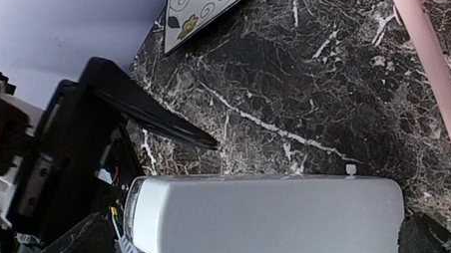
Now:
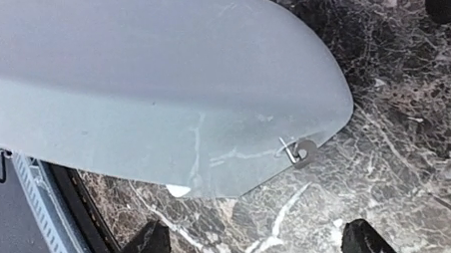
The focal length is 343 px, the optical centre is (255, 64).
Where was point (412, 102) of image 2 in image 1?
[450, 208]
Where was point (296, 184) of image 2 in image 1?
out of view
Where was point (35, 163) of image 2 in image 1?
hidden
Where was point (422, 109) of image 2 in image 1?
out of view
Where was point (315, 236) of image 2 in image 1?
out of view
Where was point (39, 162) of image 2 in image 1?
hidden
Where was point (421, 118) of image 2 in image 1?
out of view
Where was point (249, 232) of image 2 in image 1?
out of view
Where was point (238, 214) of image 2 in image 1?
out of view
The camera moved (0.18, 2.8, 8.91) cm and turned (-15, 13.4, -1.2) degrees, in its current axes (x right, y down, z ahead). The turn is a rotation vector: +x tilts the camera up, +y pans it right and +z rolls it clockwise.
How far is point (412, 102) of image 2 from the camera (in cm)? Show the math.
In image 1: (450, 208)
Lens distortion: too large to triangulate
Depth ≈ 18.2 cm
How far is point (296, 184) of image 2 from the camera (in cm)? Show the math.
In image 1: out of view, so can't triangulate
Depth ≈ 20.6 cm
